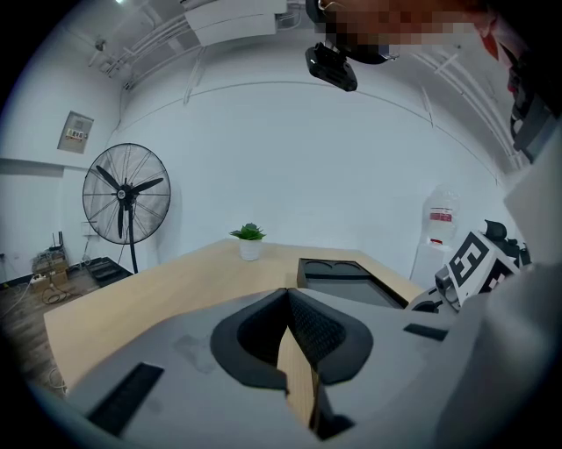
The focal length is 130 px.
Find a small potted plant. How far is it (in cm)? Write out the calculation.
Location: (250, 236)
Edge pixels: (240, 247), (264, 235)
Span in the image = √((264 − 240)² + (247 − 235)²) = 27 px
Physical span ≈ 11.4 cm
Depth = focal length × physical span ÷ span in the image = 130 × 11.4 ÷ 27 = 54.9 cm
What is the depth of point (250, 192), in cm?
88.5
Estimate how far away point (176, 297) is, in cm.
23.6
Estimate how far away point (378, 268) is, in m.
0.532
